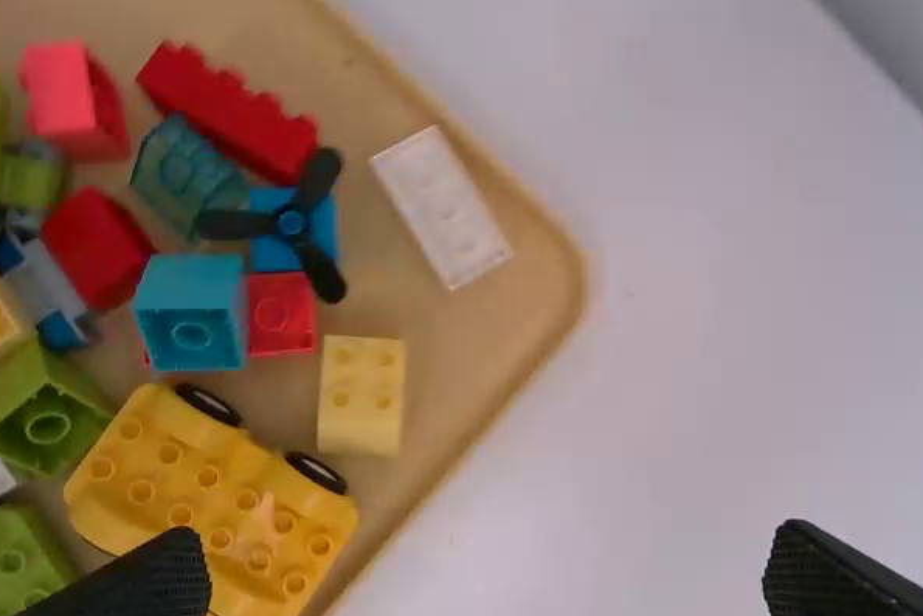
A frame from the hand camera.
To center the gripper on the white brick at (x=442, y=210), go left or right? Left.
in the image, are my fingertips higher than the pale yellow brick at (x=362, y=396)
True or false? False.
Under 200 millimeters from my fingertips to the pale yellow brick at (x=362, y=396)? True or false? True.
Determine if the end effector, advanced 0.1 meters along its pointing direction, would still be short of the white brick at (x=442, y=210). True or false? True.
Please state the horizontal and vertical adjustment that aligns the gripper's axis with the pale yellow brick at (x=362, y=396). Left 49 millimeters, down 51 millimeters.
